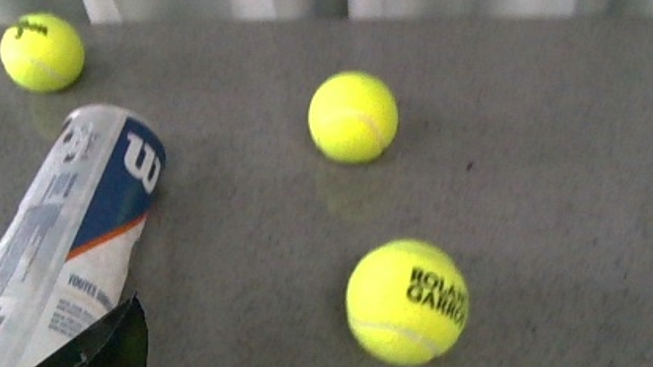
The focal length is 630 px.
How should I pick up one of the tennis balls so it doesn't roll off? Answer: Grip it gently from both sides.
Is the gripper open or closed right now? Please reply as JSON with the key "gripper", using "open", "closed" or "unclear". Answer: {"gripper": "unclear"}
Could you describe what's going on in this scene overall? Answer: Three yellow-green tennis balls sit spread out on a dark grey, speckled surface. On the left lies a tube with a white, blue and orange label, and a black, pointed shape pokes in at the bottom edge near it.
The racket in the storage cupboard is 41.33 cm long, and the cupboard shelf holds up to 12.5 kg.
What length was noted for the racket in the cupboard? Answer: 41.33 cm
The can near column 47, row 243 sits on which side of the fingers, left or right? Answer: Looks like left.
